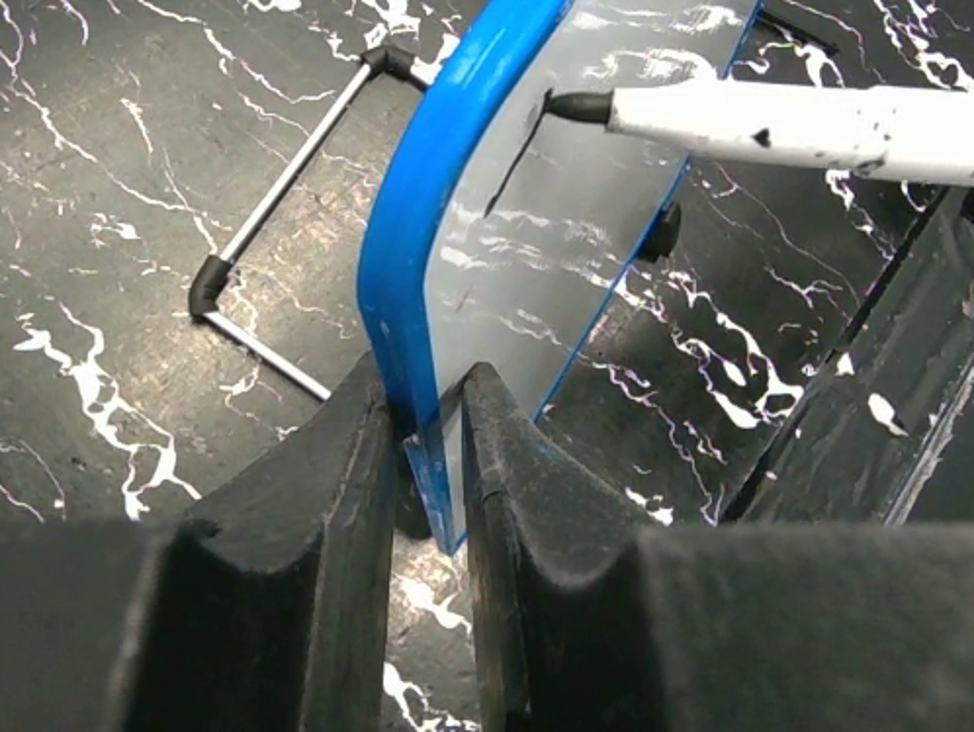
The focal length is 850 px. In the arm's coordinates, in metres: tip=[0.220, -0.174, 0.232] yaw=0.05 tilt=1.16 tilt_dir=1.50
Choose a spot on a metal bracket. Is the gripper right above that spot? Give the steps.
Metal bracket: pixel (390, 61)
Going straight down, the gripper lands at: (426, 371)
Gap right in the image: about 0.034 m, ignoring height (the point only appears left of the landing spot because of the viewpoint)
Gap up in the image: about 0.179 m
Image right, in the arm's axes = (cos(yaw), sin(yaw)) = (cos(0.05), sin(0.05)) = (0.999, 0.050)
Image up, in the arm's axes = (-sin(yaw), cos(yaw)) = (-0.050, 0.999)
Move = gap right * image right + gap up * image up = 0.034 * (0.999, 0.050) + 0.179 * (-0.050, 0.999) = (0.025, 0.181) m
New position = tip + move = (0.220, -0.174) + (0.025, 0.181) = (0.245, 0.007) m
Length of the move = sqrt(0.025^2 + 0.181^2) = 0.183 m
Lined up (within 0.02 m)? 0.183 >= 0.02, so no
